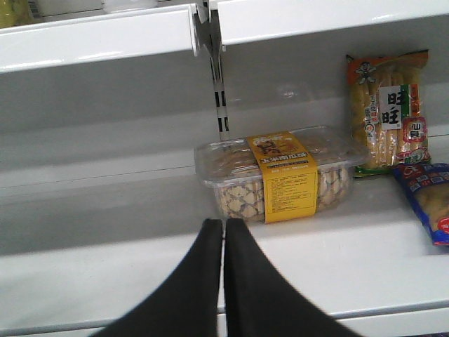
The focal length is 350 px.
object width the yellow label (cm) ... 7.4
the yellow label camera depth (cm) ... 45.5
